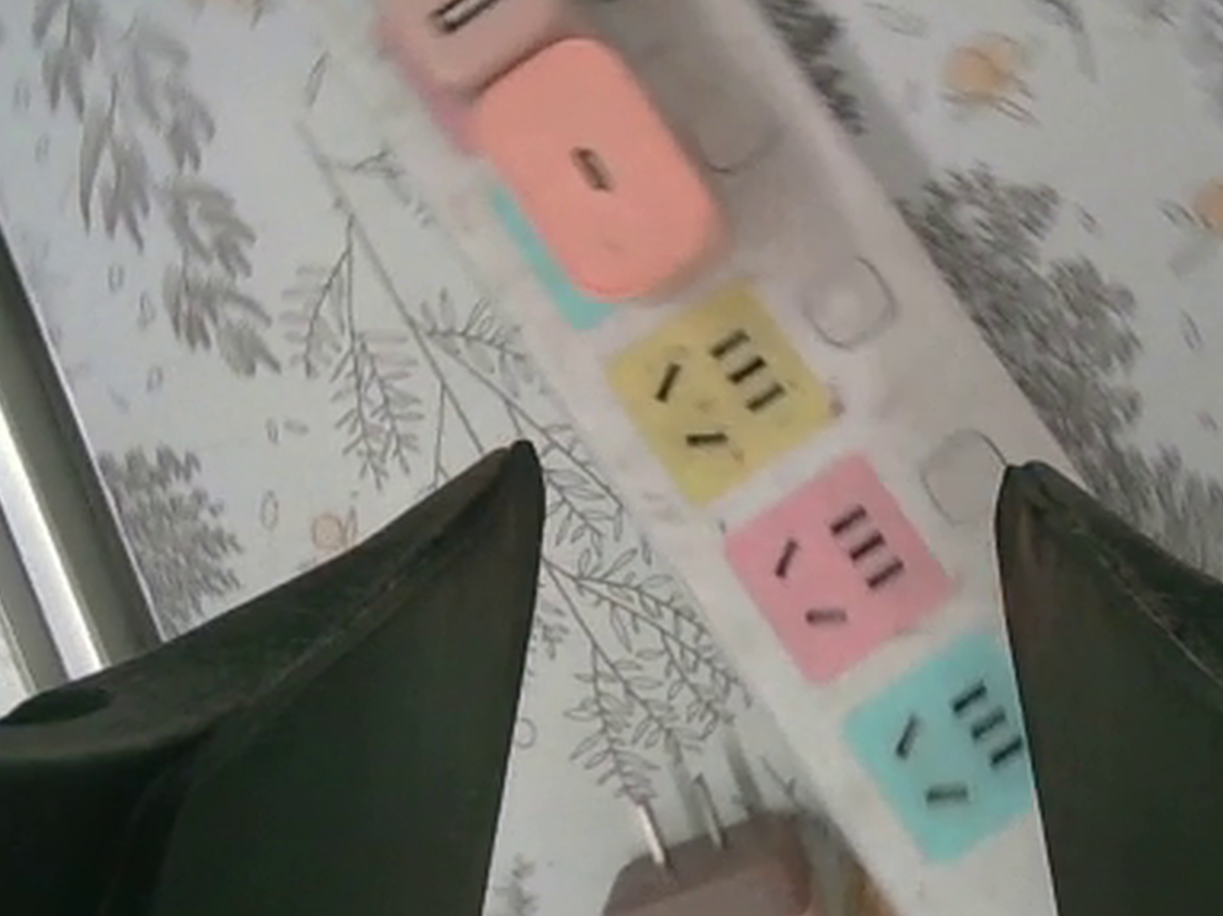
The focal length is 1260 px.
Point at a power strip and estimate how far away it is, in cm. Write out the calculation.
Location: (822, 518)
Endpoints: (599, 455), (917, 246)
Size in the image = √((917 - 599)² + (455 - 246)²) = 381 px
Actual size ≈ 7.5 cm
Distance = focal length × actual size / size in the image = 1260 × 7.5 / 381 = 24.8 cm
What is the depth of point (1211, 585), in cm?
10.3
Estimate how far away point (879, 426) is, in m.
0.246
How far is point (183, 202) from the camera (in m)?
0.285
